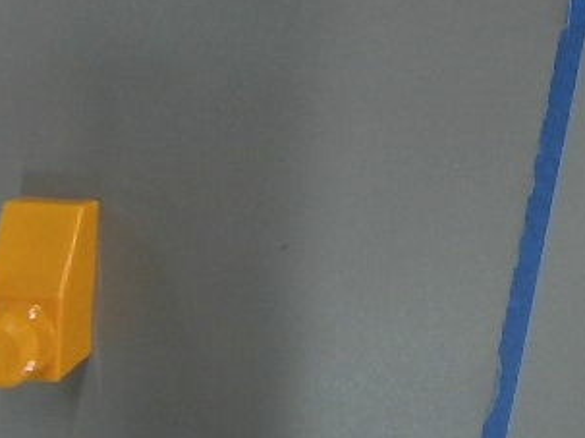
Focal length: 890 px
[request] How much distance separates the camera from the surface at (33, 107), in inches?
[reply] 14.3 in
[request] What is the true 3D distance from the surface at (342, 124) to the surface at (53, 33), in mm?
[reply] 122 mm
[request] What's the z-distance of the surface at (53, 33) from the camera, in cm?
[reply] 36.0 cm
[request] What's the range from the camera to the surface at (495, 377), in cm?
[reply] 36.4 cm
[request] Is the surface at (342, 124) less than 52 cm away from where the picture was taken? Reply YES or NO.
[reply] YES
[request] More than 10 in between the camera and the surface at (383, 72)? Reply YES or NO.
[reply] YES
